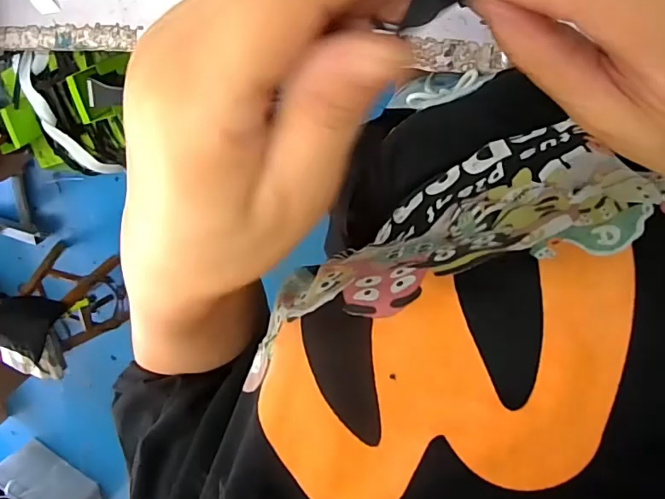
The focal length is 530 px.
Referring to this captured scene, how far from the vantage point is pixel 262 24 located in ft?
0.361

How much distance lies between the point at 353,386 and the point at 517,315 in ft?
0.217

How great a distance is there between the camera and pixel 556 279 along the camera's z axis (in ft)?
0.552

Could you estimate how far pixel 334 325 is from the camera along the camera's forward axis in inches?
8.16

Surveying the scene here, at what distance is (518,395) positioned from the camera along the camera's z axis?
168 millimetres

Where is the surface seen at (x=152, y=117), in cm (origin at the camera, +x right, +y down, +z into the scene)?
(-4.4, -3.1, 12.0)

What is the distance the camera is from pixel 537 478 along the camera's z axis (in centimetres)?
15.7

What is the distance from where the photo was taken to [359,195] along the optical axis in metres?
0.373

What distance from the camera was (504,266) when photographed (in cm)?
18.2

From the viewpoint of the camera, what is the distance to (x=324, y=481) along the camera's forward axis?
0.192 m

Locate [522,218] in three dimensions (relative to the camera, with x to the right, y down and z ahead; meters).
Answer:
(0.076, -0.011, 0.201)

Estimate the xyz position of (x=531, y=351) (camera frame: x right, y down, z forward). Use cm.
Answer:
(6.8, 3.7, 17.1)

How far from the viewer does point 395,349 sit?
193mm
